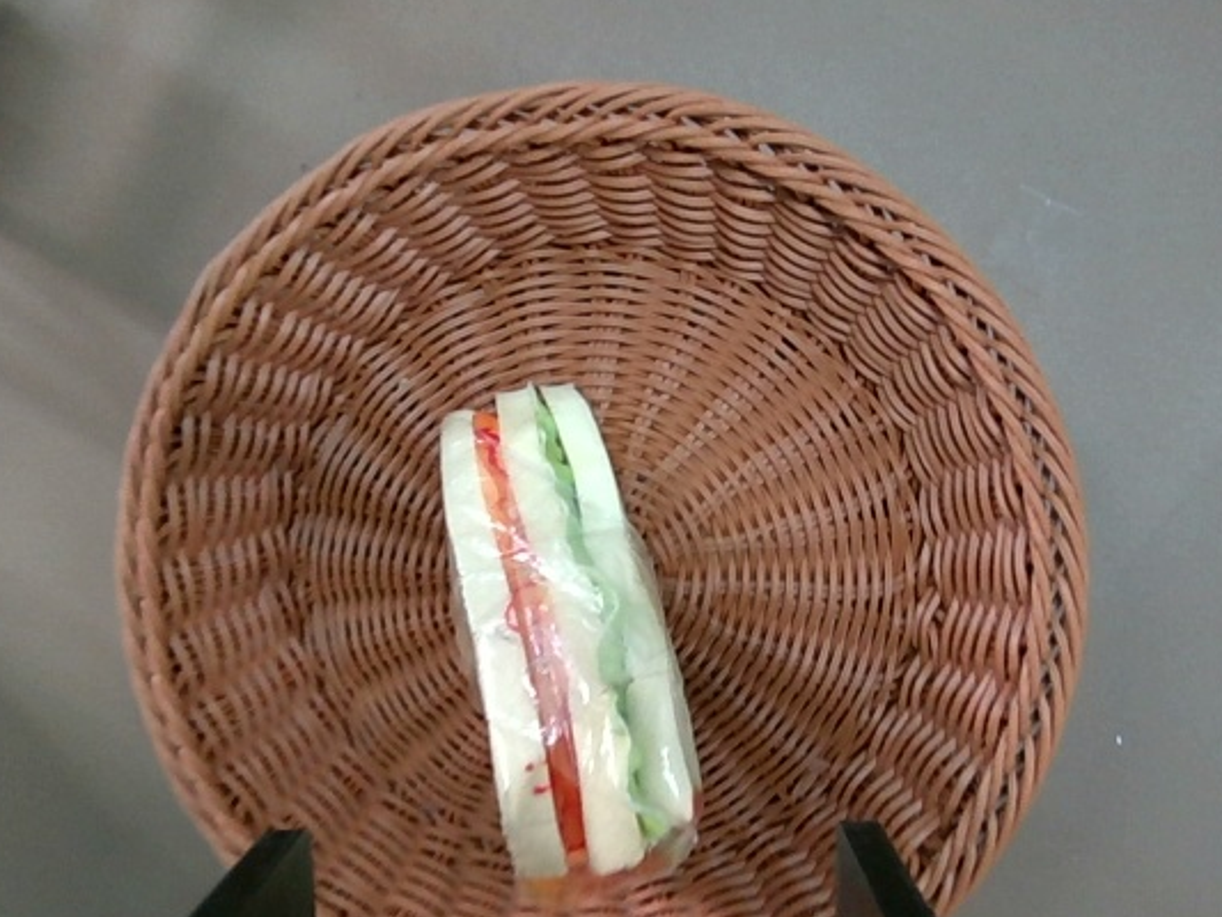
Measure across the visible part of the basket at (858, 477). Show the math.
Real size ≈ 29.2 cm
Opposite edges: (256, 217), (950, 911)
Apparent size = √((950 − 256)² + (911 − 217)²) = 981 px
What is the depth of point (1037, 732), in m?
0.259
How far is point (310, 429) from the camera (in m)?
0.311
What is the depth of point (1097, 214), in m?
0.295
